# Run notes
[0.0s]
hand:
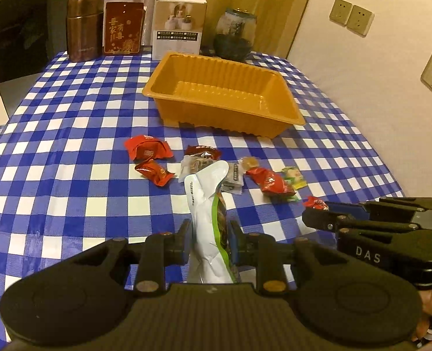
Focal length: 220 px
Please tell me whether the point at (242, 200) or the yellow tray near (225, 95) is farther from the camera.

The yellow tray near (225, 95).

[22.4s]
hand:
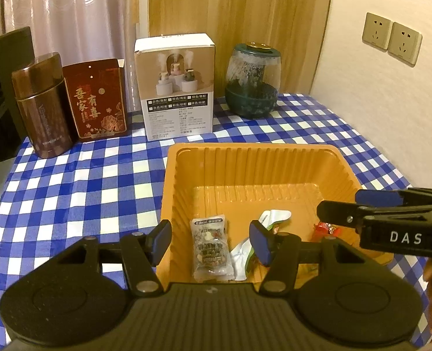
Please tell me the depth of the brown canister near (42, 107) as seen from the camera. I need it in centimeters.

Approximately 28.6 cm.

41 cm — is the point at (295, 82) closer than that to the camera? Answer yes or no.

No.

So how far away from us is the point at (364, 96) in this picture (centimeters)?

Approximately 46.3 cm.

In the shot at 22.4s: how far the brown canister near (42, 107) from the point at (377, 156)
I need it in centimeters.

Approximately 74.8 cm.

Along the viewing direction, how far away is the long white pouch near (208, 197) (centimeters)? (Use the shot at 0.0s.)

Approximately 15.8 cm.

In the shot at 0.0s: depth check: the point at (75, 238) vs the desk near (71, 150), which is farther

The desk near (71, 150).

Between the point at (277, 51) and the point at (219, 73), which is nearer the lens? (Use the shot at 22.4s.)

The point at (277, 51).

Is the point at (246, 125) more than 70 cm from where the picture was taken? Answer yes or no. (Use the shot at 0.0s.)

No.

